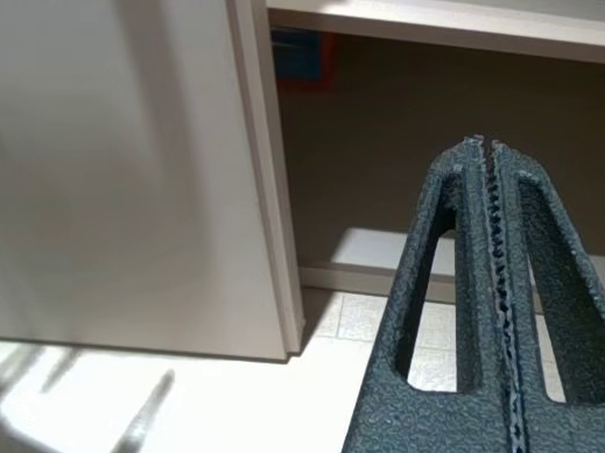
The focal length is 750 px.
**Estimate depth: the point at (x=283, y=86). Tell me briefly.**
Its depth is about 101.1 cm.

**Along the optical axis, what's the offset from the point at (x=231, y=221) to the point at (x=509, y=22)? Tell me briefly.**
-10.1 cm, approximately.

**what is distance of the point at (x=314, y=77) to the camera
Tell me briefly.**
It's roughly 100.4 cm from the lens.

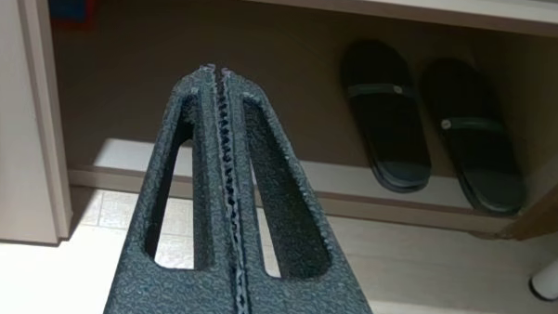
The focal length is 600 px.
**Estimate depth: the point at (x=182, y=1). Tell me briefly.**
Its depth is about 101.8 cm.

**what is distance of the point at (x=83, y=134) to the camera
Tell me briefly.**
It's roughly 85.9 cm from the lens.

